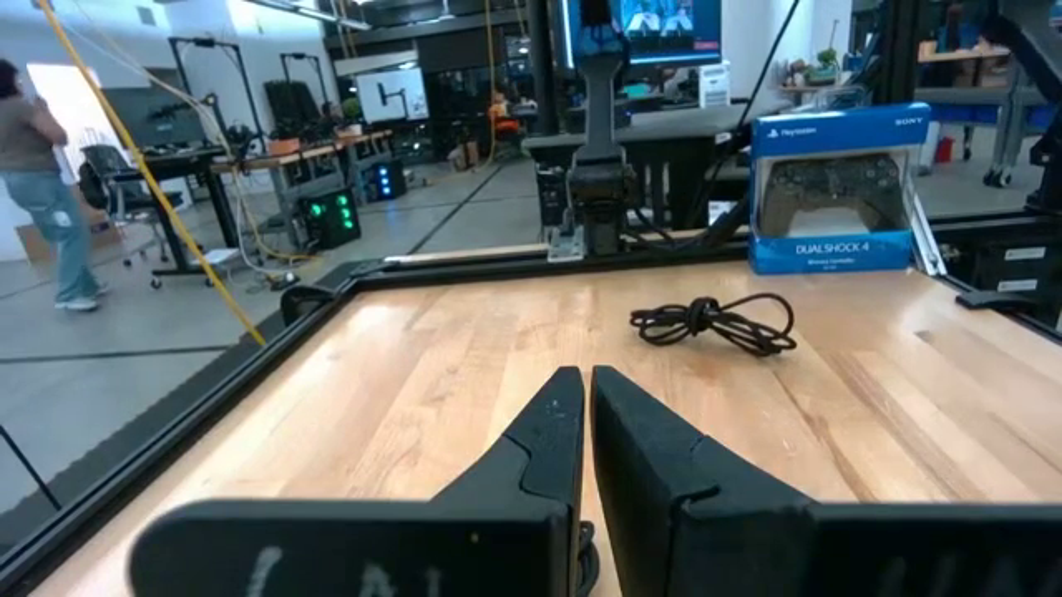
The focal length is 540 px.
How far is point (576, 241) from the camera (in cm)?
81.5
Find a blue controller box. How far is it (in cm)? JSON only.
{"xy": [835, 158], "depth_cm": 60.8}
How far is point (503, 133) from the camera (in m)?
6.197
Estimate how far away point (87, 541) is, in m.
0.350
